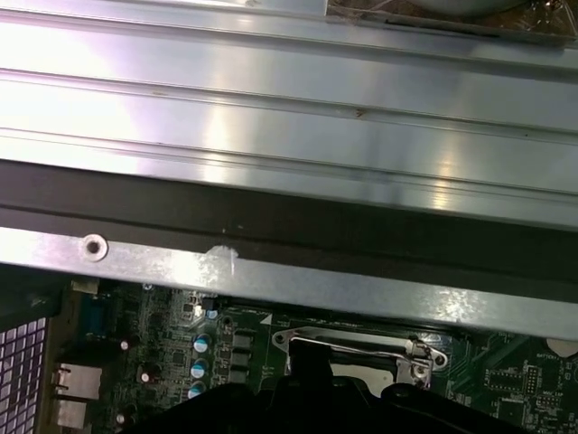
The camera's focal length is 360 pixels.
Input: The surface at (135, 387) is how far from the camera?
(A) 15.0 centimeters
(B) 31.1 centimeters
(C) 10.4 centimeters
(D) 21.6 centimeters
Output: (D) 21.6 centimeters
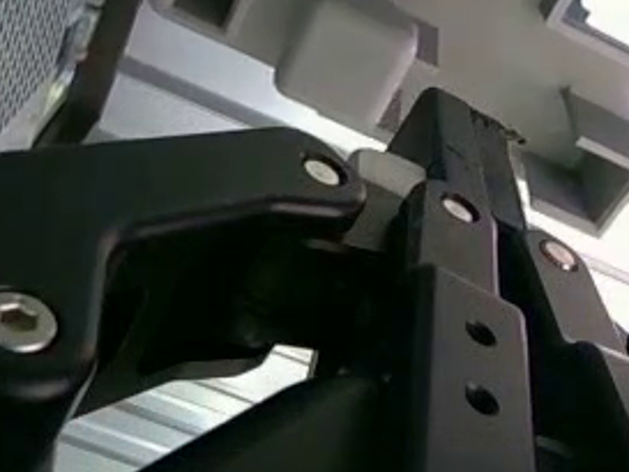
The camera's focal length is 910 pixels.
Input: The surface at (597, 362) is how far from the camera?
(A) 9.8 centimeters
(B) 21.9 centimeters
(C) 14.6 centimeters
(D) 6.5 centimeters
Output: (A) 9.8 centimeters
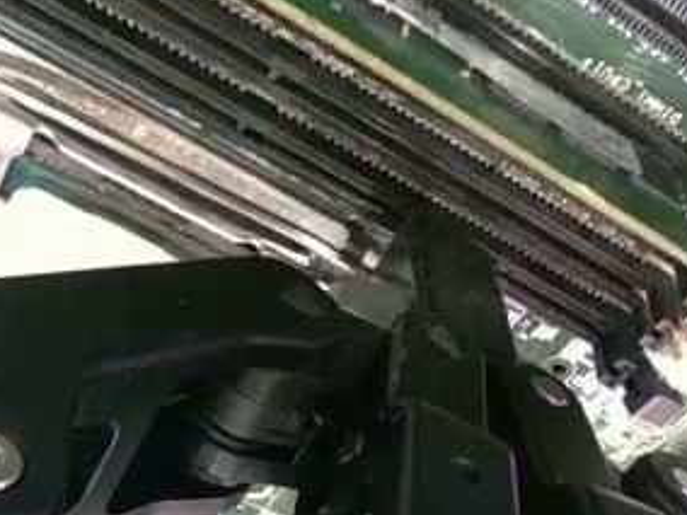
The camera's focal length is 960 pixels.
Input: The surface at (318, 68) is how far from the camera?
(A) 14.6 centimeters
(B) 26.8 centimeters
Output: (A) 14.6 centimeters
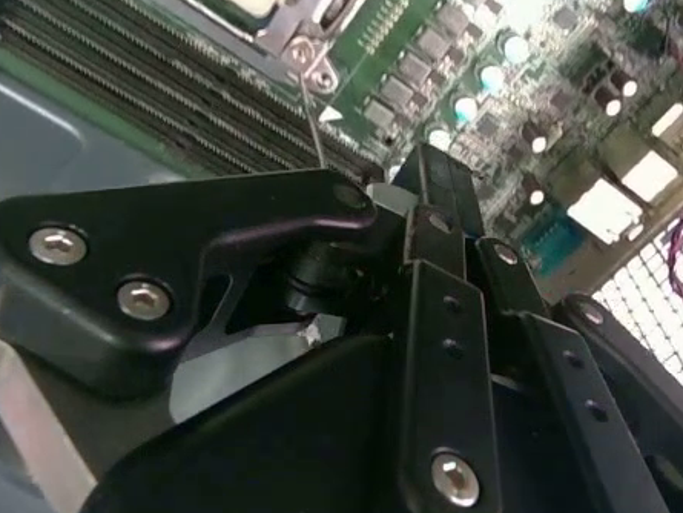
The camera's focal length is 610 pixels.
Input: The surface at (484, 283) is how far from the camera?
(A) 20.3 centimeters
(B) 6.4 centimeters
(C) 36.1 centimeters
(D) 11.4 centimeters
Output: (D) 11.4 centimeters
